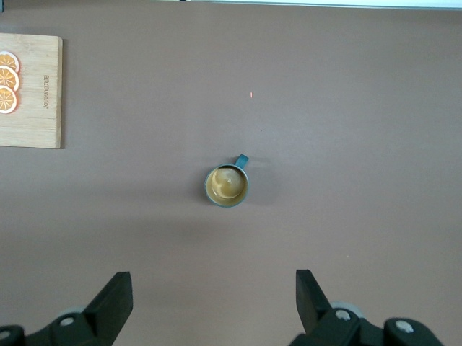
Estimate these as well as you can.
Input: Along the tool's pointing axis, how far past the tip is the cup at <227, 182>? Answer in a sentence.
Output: Moving straight along its axis, the tool tip reaches the level of the cup at <227, 182> after 17.4 inches.
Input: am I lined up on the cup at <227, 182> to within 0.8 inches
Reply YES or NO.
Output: YES
